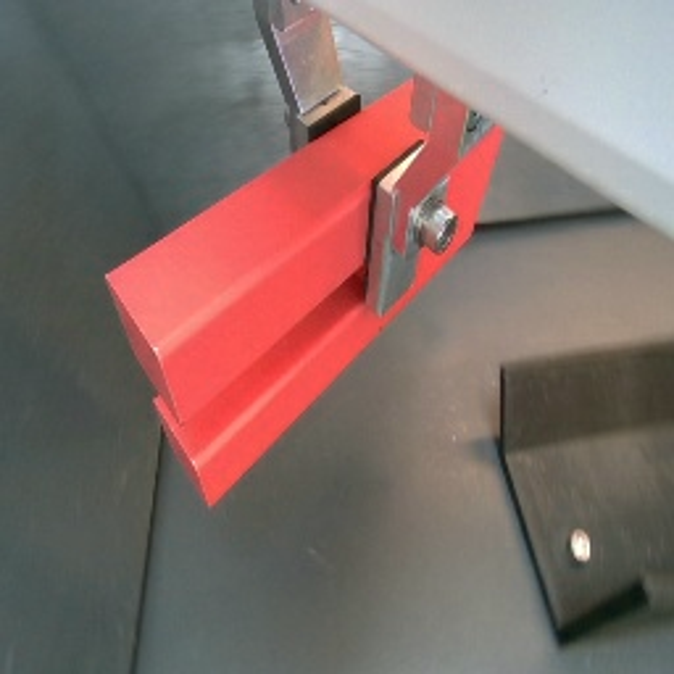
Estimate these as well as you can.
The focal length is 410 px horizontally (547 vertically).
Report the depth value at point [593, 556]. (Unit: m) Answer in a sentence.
The depth of point [593, 556] is 0.215 m.
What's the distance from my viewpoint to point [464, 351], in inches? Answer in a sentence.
The range from the camera to point [464, 351] is 11.3 in.
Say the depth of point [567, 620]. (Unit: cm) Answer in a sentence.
From where the picture was taken, point [567, 620] is about 20.2 cm away.
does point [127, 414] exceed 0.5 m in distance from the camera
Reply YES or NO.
NO
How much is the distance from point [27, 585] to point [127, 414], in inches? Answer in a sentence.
The vector from point [27, 585] to point [127, 414] has a length of 3.1 in.
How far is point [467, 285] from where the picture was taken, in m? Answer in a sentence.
The range from the camera to point [467, 285] is 0.315 m.
